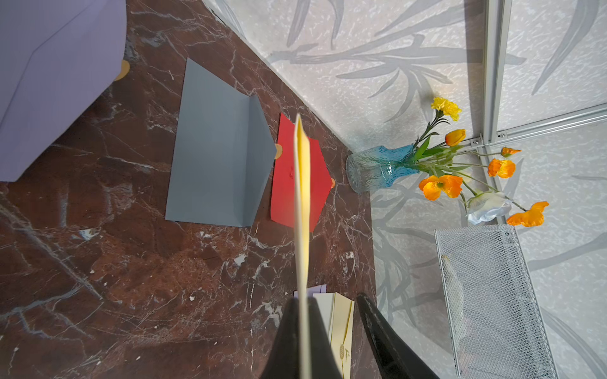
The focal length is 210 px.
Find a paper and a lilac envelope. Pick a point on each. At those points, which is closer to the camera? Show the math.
Paper: at (224, 153), depth ≈ 33.1 cm
Lilac envelope: at (62, 50), depth ≈ 20.3 cm
Depths: 20.3 < 33.1
Closer to the camera: lilac envelope
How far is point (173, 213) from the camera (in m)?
0.257
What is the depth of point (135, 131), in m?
0.242
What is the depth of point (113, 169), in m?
0.221
